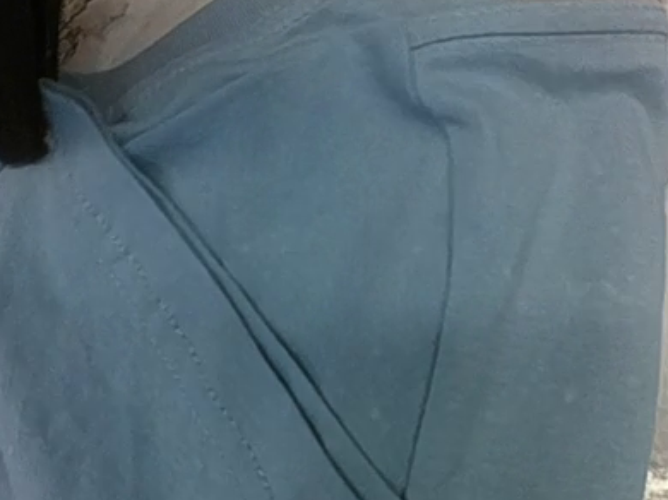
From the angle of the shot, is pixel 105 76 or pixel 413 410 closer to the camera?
pixel 413 410

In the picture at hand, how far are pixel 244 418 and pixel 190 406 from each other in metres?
0.01

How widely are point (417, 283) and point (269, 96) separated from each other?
5.7cm

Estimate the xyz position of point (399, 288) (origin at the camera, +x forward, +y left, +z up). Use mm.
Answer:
(116, -13, -8)

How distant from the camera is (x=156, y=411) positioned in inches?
4.67

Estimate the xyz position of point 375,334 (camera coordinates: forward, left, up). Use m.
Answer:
(0.114, -0.008, -0.017)

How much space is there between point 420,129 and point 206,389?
72mm

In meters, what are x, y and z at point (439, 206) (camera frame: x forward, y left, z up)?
(0.118, -0.022, 0.009)

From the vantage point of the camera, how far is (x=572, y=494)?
0.318 ft

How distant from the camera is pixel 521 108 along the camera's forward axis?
0.12 meters

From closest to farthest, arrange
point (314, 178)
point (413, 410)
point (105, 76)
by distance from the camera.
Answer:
1. point (413, 410)
2. point (314, 178)
3. point (105, 76)

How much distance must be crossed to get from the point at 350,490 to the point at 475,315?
0.04 m

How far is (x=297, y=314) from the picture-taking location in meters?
0.12

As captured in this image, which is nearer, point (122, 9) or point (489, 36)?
point (489, 36)

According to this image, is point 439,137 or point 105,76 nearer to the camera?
point 439,137

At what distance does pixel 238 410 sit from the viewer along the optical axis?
0.11 metres

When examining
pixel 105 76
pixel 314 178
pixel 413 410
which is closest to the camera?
pixel 413 410

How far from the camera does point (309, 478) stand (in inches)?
4.20

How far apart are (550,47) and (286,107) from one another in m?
0.06

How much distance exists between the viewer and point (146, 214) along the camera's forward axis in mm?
135

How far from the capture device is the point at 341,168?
0.417 ft

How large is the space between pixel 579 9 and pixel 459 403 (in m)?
0.09

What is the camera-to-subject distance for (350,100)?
0.423 feet
